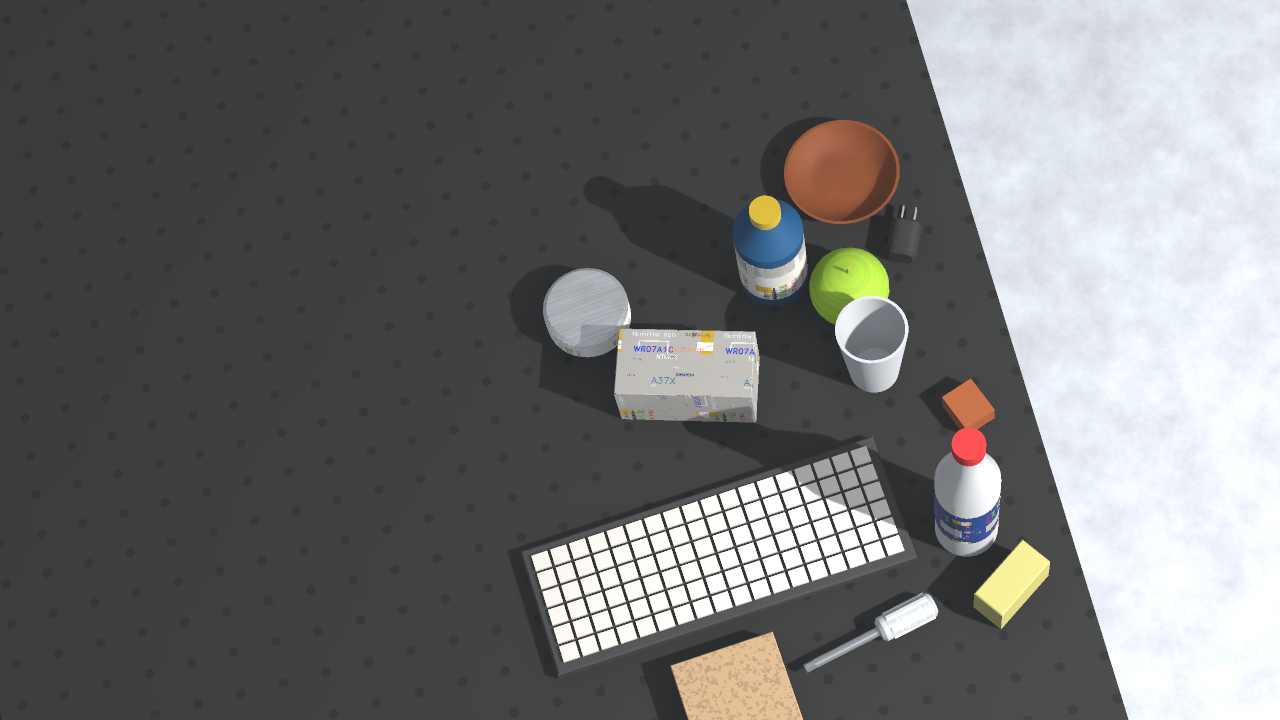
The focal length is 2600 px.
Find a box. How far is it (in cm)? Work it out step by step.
Position in the image: (687, 375)
Edge pixels: (615, 373), (758, 377)
Size in the image = √((758 − 615)² + (377 − 373)²) = 143 px
True size ≈ 13.8 cm
Depth = focal length × true size / size in the image = 2600 × 13.8 / 143 = 250.9 cm
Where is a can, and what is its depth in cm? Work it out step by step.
Position in the image: (586, 312)
Edge pixels: (573, 270), (601, 354)
Size in the image = √((601 − 573)² + (354 − 270)²) = 89 px
True size ≈ 9.0 cm
Depth = focal length × true size / size in the image = 2600 × 9.0 / 89 = 262.9 cm
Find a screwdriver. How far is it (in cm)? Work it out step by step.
Position in the image: (887, 627)
Edge pixels: (805, 667), (934, 603)
Size in the image = √((934 − 805)² + (667 − 603)²) = 144 px
True size ≈ 13.5 cm
Depth = focal length × true size / size in the image = 2600 × 13.5 / 144 = 243.8 cm
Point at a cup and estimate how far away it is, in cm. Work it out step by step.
Position in the image: (872, 341)
Edge pixels: (858, 386), (879, 297)
Size in the image = √((879 − 858)² + (386 − 297)²) = 91 px
True size ≈ 9.1 cm
Depth = focal length × true size / size in the image = 2600 × 9.1 / 91 = 260.0 cm
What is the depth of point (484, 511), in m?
2.540
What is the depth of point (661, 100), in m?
2.687
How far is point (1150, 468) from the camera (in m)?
3.220
